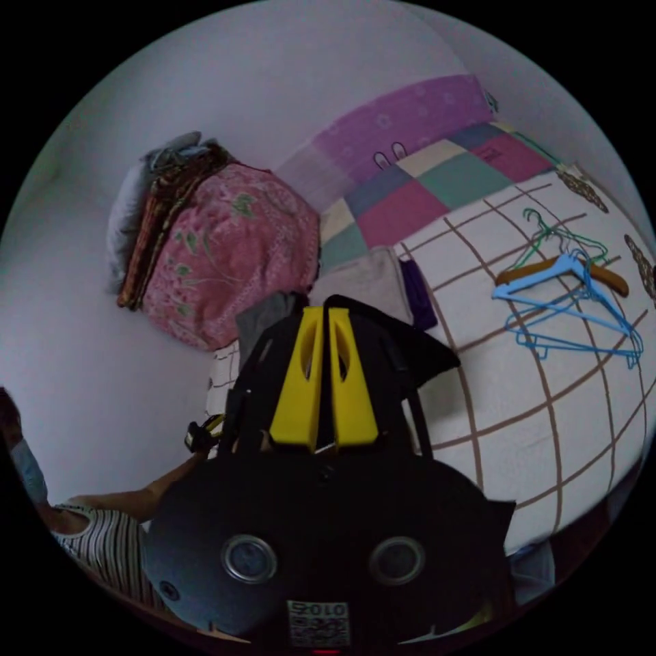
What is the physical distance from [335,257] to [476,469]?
0.88 metres

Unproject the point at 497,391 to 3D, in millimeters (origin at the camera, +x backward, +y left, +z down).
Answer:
(-292, -346, 117)

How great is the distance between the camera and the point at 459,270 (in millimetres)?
444

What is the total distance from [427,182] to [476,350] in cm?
73.9

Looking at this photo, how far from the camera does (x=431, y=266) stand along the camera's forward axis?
20.03 inches

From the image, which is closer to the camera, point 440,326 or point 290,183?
point 440,326

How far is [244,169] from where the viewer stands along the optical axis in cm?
67.6

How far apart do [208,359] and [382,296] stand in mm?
1214

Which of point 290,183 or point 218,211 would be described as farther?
point 290,183

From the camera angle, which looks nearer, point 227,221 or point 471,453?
point 471,453

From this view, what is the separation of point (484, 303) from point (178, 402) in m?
1.47

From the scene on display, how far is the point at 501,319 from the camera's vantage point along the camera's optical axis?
1.087ft

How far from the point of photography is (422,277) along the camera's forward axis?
0.52 meters

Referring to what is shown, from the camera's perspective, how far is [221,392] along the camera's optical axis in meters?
1.04

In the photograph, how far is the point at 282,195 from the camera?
2.610 ft

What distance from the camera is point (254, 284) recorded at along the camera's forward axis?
71.6 cm

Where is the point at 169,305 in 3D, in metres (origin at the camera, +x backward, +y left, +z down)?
(-0.761, 0.800, -0.149)

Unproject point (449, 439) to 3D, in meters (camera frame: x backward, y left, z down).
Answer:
(-0.321, -0.252, 0.220)

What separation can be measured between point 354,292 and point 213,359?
1.14 meters

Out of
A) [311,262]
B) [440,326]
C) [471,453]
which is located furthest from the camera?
[311,262]

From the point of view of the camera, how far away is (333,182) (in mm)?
870

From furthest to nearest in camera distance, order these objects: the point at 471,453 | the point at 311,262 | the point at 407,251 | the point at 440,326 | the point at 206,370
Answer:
the point at 206,370
the point at 311,262
the point at 407,251
the point at 440,326
the point at 471,453

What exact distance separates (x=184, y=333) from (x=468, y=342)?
1.31 metres
